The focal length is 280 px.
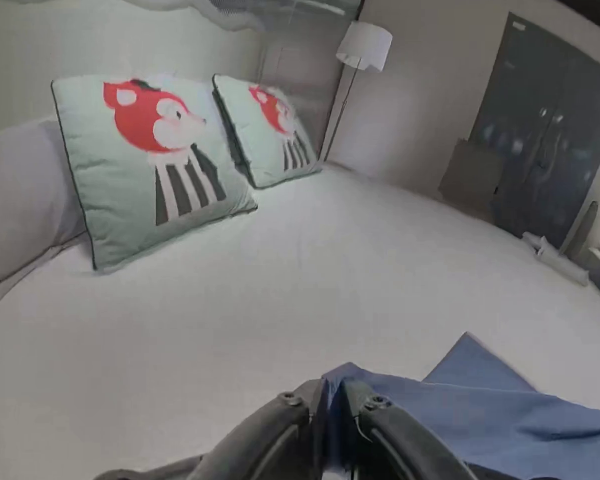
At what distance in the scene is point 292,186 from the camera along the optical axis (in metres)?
0.946

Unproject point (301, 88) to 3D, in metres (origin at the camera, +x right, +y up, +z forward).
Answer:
(-0.018, 1.159, 1.991)

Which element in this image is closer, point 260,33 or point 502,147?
point 260,33

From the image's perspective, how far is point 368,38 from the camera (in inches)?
65.91

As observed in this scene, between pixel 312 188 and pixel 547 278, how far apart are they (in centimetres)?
91.2

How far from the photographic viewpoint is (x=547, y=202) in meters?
2.112

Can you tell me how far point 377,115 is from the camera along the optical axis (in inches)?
99.94

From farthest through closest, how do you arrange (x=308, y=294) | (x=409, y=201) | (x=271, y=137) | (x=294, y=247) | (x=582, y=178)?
(x=582, y=178) → (x=409, y=201) → (x=271, y=137) → (x=294, y=247) → (x=308, y=294)

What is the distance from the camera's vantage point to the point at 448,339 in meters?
0.411

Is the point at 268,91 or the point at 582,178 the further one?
the point at 582,178

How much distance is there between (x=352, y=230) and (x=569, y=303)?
2.495ft

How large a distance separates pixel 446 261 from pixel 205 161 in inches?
24.78

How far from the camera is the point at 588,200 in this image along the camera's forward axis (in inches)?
72.80

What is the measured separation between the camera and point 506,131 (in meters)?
2.095

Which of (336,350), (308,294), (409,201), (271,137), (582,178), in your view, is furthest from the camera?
(582,178)

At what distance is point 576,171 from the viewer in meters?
1.851

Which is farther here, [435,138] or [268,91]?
[435,138]

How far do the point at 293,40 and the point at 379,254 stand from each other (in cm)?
167.3

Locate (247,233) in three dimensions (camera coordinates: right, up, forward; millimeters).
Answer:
(-113, 16, 608)

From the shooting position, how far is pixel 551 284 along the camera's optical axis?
2.306 feet

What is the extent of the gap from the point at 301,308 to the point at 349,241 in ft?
0.914

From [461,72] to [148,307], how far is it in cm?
291.9

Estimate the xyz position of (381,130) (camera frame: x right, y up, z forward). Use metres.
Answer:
(0.763, 1.086, 2.569)
